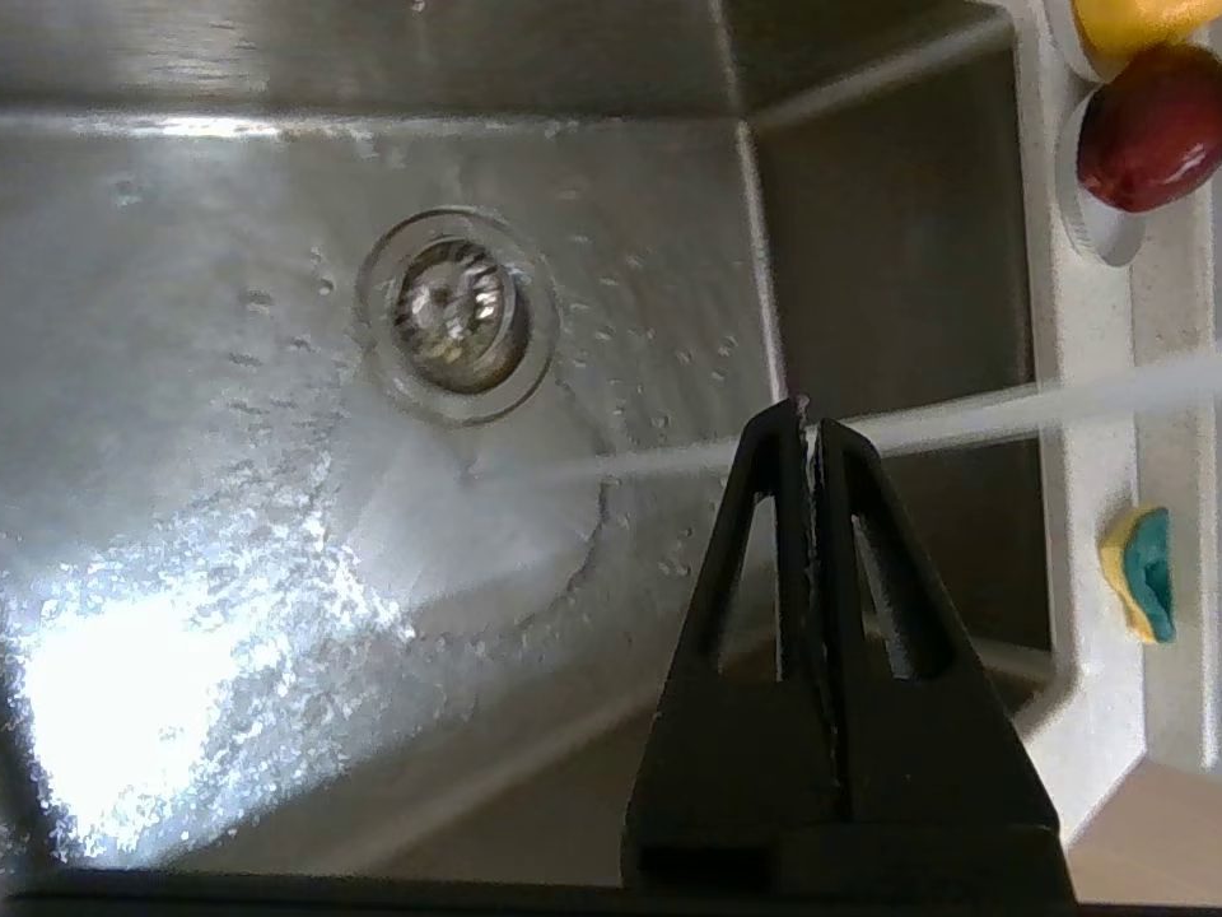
Q1. Would swinging the camera left bring the sponge closer to the middle of the image?
A1. No.

Q2. If this image were split down the middle into two tiles, which tile would hold the sponge, left or right?
A2. Right.

